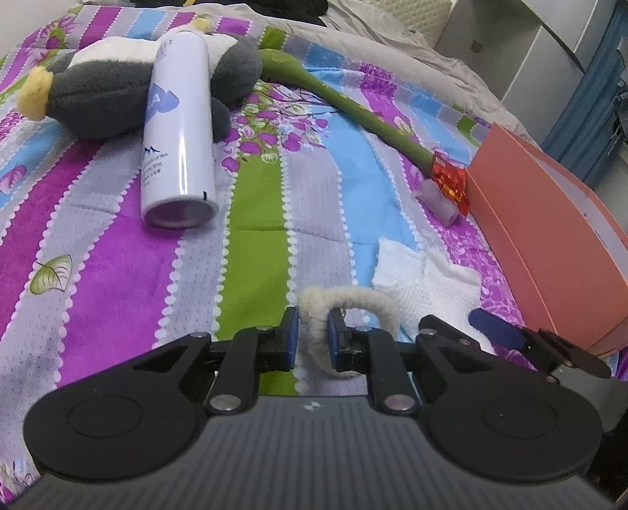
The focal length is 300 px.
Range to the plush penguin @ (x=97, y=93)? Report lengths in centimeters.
18.2
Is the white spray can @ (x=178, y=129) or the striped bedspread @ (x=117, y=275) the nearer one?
striped bedspread
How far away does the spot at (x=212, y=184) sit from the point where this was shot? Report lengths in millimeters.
199
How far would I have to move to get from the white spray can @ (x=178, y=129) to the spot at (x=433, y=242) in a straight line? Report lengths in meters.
0.253
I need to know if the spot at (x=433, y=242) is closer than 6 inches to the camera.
No.
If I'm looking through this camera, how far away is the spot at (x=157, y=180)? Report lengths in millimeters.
174
